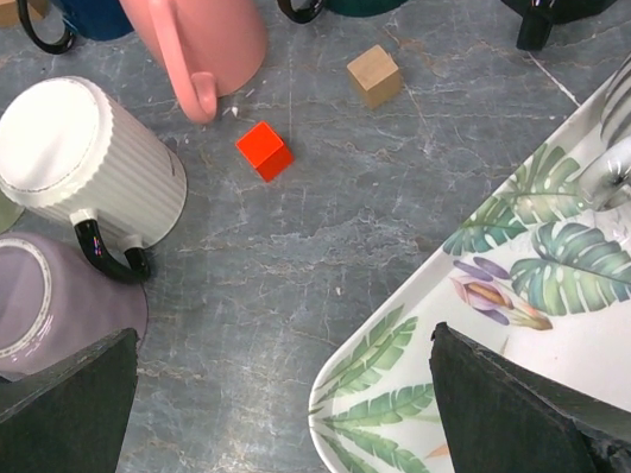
Question: Which side edge of the image, right or left, would the salmon-pink mug near <201, 30> reach if pushed sideways along the longest route out? Format: JSON
Answer: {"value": "right"}

Question: Compared with the salmon-pink mug near <201, 30>, which side edge of the frame is the lilac mug near <37, 306> farther from, right or left? Format: JSON
Answer: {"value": "right"}

Question: In a swap of the lilac mug near <37, 306> and the orange cube near <260, 145>, is the orange cube near <260, 145>'s trip across the image toward the left or right? Format: JSON
Answer: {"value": "left"}

